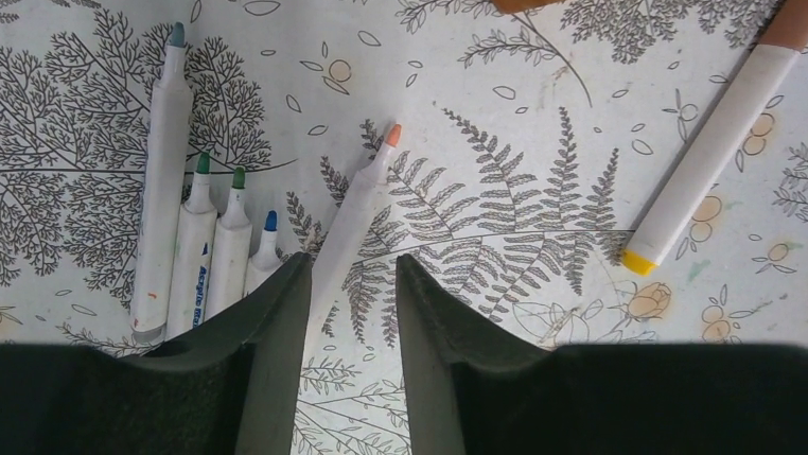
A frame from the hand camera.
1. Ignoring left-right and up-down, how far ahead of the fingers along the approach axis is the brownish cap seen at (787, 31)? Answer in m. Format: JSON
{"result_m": 0.066}
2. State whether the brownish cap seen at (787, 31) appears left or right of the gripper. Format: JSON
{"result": "right"}
